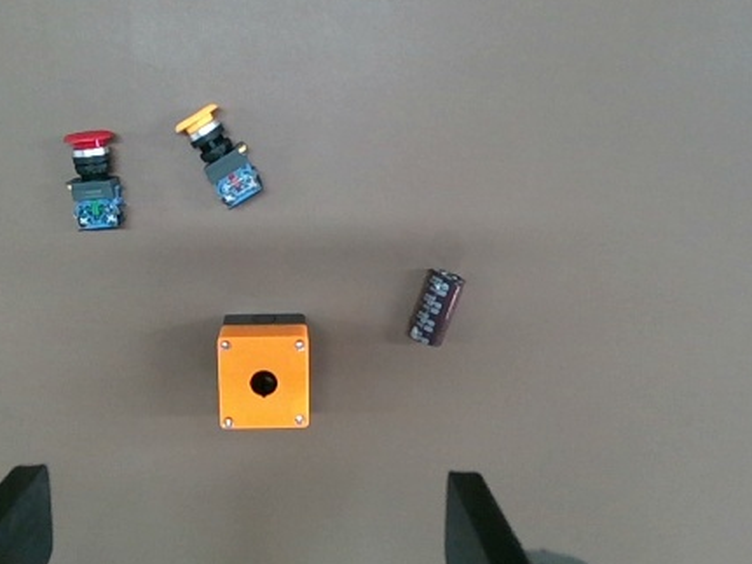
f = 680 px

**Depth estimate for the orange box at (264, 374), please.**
54.9 centimeters

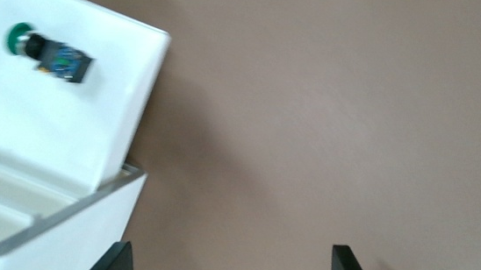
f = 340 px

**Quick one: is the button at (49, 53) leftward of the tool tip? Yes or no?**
yes

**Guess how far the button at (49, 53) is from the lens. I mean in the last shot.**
35.6 centimeters

